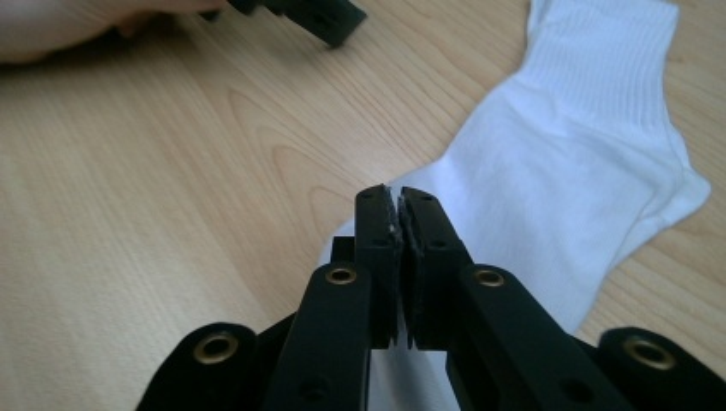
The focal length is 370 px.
distant one of the spot at <194, 101>, the spot at <226, 291>:
spot at <194, 101>
more remote of the white sock located at <565, 172> and the spot at <230, 91>:
spot at <230, 91>
distance between the white sock located at <565, 172> and the spot at <226, 291> (centimetres):
15.5
real distance the spot at <194, 101> to the spot at <288, 112> (centimetres):
4.9
